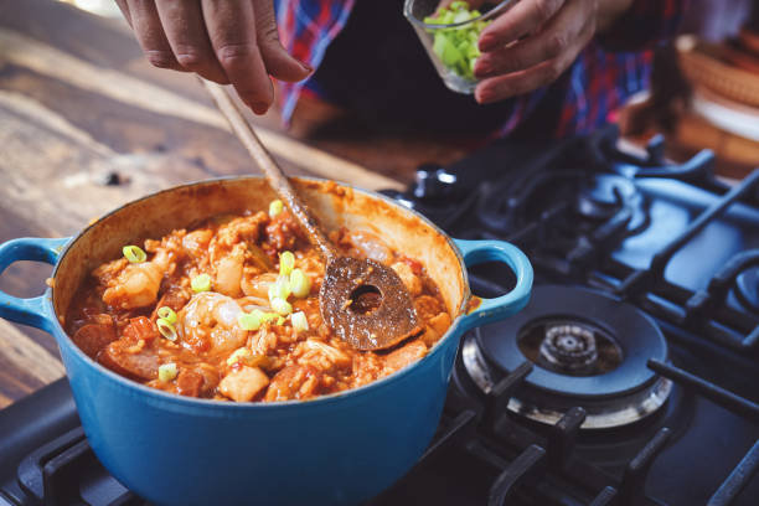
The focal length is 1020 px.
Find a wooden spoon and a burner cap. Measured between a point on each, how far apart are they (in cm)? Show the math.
Wooden spoon: at (345, 278), depth ≈ 62.3 cm
Burner cap: at (574, 357), depth ≈ 64.8 cm
Offset across the image ≈ 15.4 cm
Depth offset = 64.8 − 62.3 = 2.5 cm
Straight-line distance = √(offset across the image² + depth offset²) = √(15.4² + 2.5²) = 15.6 cm
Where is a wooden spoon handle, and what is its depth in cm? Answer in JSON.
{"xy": [268, 166], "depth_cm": 64.6}
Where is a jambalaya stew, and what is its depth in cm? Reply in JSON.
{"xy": [237, 313], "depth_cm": 60.7}
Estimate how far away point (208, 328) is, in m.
0.604
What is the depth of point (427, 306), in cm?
63.0
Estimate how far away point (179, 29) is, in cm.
56.1
